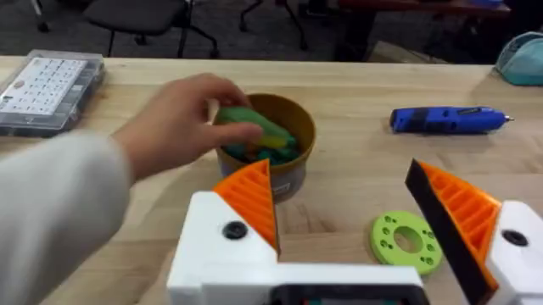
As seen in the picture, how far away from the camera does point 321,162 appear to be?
1.849 ft

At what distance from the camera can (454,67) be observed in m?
0.708

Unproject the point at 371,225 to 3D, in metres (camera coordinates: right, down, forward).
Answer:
(0.183, 0.126, 0.554)

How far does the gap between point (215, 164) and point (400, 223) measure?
0.313 metres

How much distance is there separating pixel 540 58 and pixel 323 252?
0.665m

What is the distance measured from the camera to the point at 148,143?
0.862 feet

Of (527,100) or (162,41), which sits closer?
(527,100)

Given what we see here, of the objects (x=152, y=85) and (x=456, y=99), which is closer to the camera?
(x=152, y=85)

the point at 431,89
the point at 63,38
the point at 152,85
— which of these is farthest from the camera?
the point at 63,38

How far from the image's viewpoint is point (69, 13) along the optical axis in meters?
2.230

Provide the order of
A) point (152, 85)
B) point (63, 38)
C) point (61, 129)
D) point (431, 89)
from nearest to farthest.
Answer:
point (61, 129)
point (152, 85)
point (431, 89)
point (63, 38)

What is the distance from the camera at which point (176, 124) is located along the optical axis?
28.1 centimetres

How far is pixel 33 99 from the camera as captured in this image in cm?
46.6

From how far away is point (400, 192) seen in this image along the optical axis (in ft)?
1.933

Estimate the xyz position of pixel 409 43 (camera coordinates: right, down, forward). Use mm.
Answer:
(1117, -893, 2460)

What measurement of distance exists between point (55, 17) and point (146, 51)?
2.462 feet

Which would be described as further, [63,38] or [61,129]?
[63,38]

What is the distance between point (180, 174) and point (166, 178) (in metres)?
0.021

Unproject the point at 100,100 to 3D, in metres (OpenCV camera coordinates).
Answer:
(-0.278, -0.091, 0.509)

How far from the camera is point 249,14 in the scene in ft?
7.972

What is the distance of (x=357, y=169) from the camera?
579 mm

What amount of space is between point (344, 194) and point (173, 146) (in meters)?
0.366

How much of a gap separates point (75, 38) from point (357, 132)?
2.289 m
